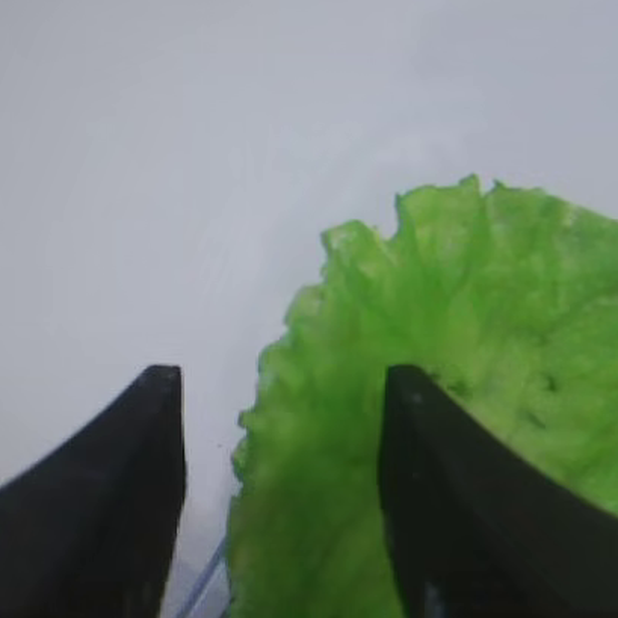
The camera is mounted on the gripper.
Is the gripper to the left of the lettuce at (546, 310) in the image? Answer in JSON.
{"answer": true}
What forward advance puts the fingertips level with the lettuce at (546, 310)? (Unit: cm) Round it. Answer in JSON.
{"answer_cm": 3}
